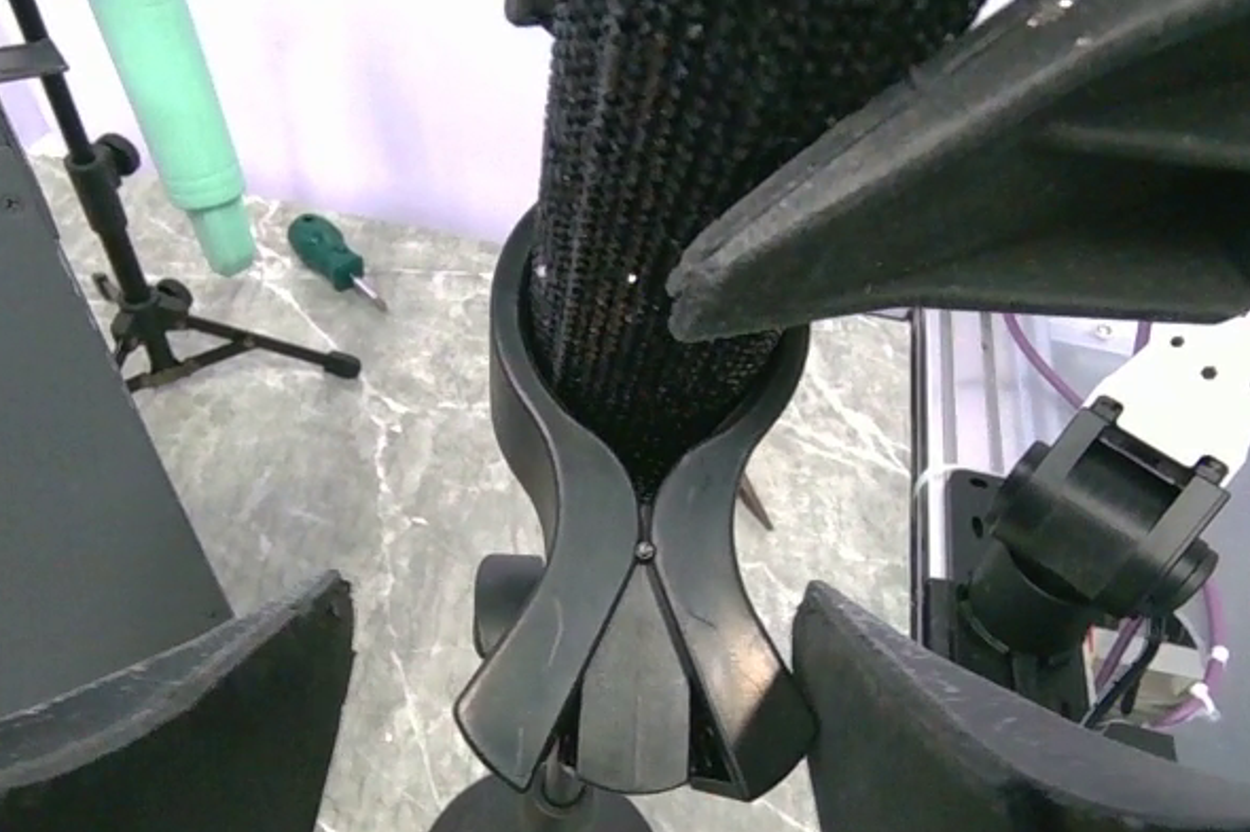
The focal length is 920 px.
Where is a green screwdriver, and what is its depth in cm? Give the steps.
Pixel: (316, 238)
Opposite edges: (294, 220), (384, 309)
Span in pixels = sqrt((384 - 294)^2 + (309 - 220)^2) = 127 px
Physical span: about 8.9 cm
Depth = focal length * physical span / span in pixels = 920 * 8.9 / 127 = 64.5 cm
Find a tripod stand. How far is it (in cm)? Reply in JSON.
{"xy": [153, 314], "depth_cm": 52.0}
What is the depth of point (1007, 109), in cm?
7.7
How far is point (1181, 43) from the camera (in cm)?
7.6
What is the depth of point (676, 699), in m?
0.123
